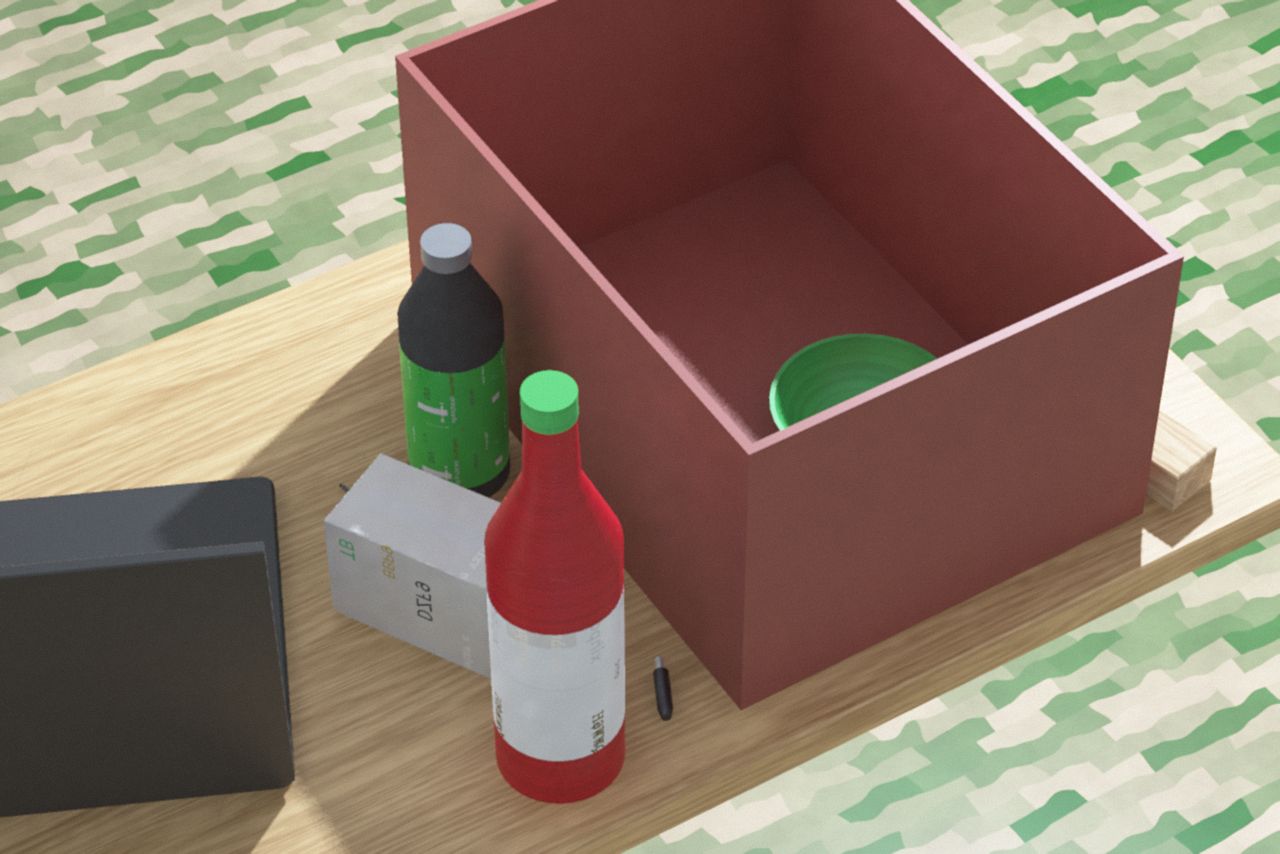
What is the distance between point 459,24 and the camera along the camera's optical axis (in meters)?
3.561

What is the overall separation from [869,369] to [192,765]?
0.527 m

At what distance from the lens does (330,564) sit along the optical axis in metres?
1.959

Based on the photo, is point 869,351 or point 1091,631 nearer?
point 869,351

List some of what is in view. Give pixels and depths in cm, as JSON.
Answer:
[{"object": "plug", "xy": [663, 689], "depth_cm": 193.5}]

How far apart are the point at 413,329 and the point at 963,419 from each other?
337mm

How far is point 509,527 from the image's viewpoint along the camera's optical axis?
175.3 cm

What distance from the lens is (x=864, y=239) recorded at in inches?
87.29

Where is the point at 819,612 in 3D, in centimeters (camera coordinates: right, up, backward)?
(10.5, -10.9, -191.5)

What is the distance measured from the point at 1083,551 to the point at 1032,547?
42 mm

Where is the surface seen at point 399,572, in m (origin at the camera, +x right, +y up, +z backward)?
(-0.142, -0.086, -1.928)

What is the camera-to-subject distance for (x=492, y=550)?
1.767 m

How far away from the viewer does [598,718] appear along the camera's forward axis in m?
1.845

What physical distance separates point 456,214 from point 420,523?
21.4 centimetres

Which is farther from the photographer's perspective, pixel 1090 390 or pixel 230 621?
pixel 1090 390

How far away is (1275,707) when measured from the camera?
2894mm

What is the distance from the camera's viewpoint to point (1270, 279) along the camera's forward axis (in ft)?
10.752

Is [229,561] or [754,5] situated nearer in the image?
[229,561]
